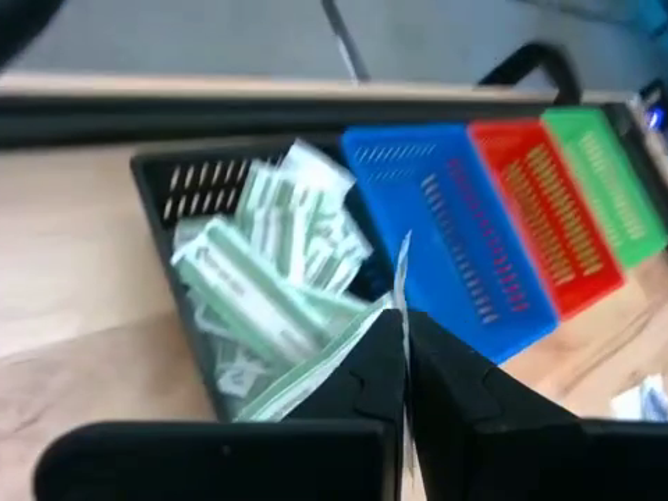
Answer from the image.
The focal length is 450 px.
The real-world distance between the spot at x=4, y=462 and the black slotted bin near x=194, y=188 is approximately 0.135 meters.
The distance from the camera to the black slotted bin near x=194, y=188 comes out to 0.228 meters.
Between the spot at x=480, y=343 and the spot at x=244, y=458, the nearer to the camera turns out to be the spot at x=244, y=458.
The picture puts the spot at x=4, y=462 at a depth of 0.179 meters.
